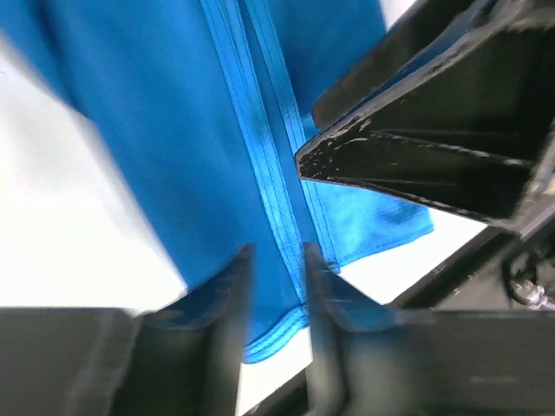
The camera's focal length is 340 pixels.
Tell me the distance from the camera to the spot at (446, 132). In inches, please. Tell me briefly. It's about 4 inches away.
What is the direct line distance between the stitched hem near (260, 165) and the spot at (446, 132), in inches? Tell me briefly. approx 4 inches
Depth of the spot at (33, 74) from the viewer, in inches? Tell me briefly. About 5 inches.
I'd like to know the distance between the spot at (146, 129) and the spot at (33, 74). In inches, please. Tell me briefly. The distance is about 2 inches.
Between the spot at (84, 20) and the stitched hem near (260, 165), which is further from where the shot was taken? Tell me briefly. The stitched hem near (260, 165) is deeper.
